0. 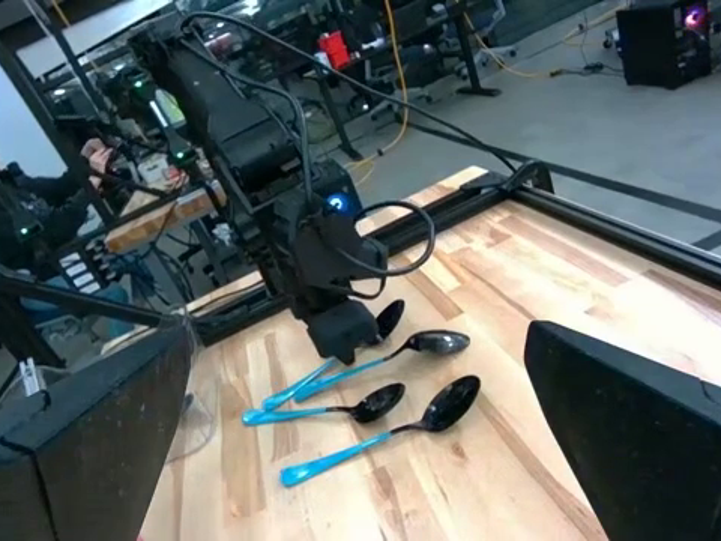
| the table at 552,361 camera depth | 10.1 centimeters |
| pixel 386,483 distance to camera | 41.8 centimeters |
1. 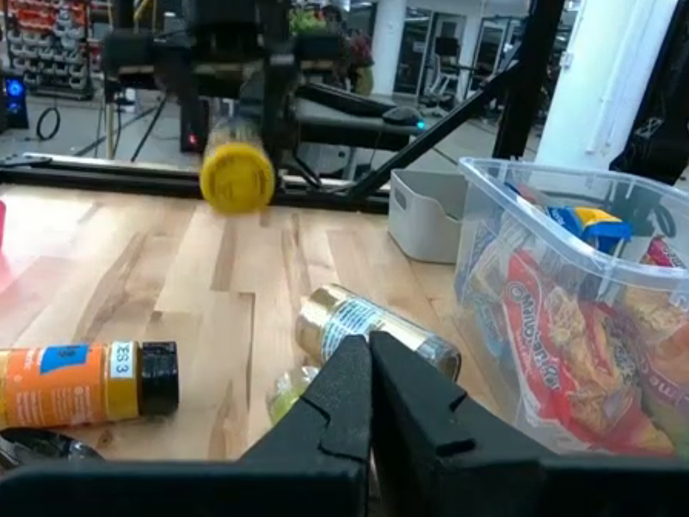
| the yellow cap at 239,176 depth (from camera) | 30.8 centimeters |
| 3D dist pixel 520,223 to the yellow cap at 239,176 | 19.2 centimeters |
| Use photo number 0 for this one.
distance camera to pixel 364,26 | 449.1 centimeters |
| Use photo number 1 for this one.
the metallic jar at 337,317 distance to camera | 35.9 centimeters |
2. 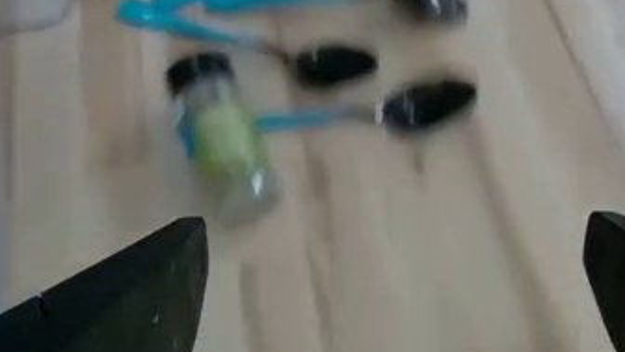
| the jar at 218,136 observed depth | 36.5 centimeters |
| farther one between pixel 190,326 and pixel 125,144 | pixel 125,144 |
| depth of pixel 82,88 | 43.1 centimeters |
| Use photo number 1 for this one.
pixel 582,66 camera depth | 319.8 centimeters |
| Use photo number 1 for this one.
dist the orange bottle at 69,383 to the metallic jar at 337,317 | 17.6 centimeters |
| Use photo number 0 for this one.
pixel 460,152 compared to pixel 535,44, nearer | pixel 460,152 |
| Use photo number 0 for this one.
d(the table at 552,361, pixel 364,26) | 493.4 centimeters |
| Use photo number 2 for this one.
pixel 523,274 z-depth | 38.3 centimeters |
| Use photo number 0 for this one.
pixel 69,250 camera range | 178.8 centimeters |
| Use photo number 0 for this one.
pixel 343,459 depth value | 45.4 centimeters |
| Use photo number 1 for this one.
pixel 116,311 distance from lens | 42.2 centimeters |
